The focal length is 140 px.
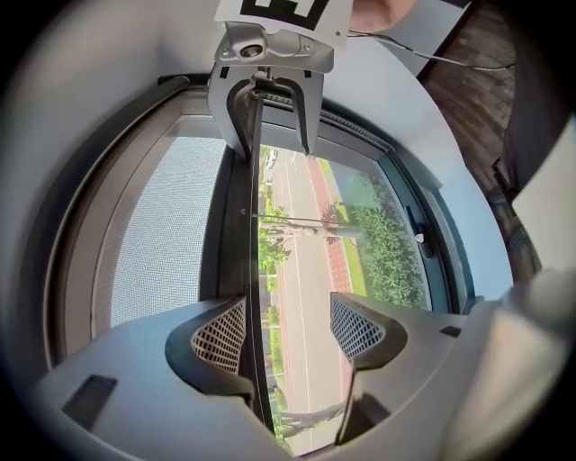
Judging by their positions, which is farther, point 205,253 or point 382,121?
point 382,121

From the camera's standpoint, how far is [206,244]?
0.096m

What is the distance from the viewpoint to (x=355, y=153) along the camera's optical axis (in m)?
0.439

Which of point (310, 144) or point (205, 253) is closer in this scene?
point (205, 253)

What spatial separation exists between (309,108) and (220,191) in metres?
0.111

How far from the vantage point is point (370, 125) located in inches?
15.32

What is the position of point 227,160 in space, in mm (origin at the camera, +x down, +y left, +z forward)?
(-70, 59, 122)

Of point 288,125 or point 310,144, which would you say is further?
point 288,125

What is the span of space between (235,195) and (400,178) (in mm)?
569

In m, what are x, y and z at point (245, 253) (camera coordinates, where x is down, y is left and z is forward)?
(0.018, 0.031, 0.102)

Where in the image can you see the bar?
(253, 271)

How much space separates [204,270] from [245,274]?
30mm

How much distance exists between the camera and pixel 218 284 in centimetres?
9.0

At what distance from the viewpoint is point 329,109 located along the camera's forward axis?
0.341 meters

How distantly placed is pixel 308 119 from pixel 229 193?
102 mm

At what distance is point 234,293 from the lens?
9.2cm

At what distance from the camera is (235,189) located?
114 millimetres

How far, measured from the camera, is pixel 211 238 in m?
0.098
